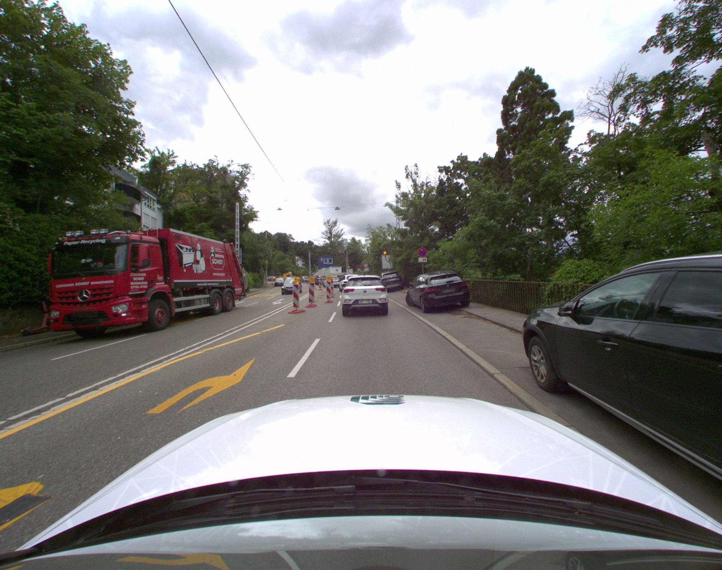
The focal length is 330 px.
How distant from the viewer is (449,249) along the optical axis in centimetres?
1798

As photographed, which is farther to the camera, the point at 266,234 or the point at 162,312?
the point at 266,234

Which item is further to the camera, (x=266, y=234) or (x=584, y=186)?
(x=266, y=234)

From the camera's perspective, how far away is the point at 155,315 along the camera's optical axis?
11.1 m

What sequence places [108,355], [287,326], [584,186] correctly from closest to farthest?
[108,355] < [287,326] < [584,186]

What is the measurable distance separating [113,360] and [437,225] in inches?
946

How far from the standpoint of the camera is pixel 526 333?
436 centimetres

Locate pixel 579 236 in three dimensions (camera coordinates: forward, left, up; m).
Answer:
(14.21, -9.83, 2.14)

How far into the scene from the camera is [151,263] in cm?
1068

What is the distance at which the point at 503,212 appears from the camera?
15.7 metres

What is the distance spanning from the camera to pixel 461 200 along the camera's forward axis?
27533 mm

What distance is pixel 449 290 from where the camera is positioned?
464 inches

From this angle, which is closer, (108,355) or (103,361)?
(103,361)

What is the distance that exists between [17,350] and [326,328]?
855cm

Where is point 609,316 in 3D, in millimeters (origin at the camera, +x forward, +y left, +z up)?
(2700, -2110, -266)

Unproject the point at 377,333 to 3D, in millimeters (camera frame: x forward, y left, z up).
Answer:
(8529, -439, -1240)

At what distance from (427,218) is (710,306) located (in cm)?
3268

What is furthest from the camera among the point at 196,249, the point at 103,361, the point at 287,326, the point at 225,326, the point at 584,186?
the point at 584,186

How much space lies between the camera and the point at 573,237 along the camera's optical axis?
1418 centimetres

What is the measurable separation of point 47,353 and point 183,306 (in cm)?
422

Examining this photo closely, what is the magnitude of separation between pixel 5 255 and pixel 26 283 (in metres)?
1.08

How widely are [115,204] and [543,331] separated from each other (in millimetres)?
17412

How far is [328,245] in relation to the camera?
75.6 metres
